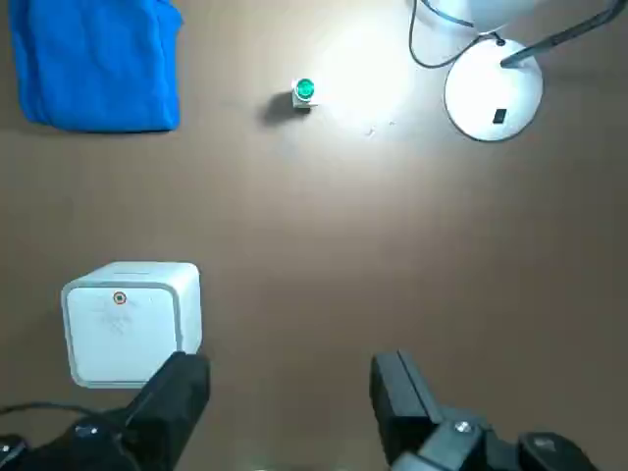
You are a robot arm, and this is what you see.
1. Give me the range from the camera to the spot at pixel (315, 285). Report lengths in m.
0.602 m.
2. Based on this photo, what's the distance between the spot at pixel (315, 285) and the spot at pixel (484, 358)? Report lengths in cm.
31.5 cm.
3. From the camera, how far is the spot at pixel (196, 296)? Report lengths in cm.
57.4 cm.
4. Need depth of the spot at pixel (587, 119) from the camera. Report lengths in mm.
563 mm.
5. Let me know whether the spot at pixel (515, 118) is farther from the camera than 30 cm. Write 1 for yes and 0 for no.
1
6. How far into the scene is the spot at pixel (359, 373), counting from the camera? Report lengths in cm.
63.6 cm.
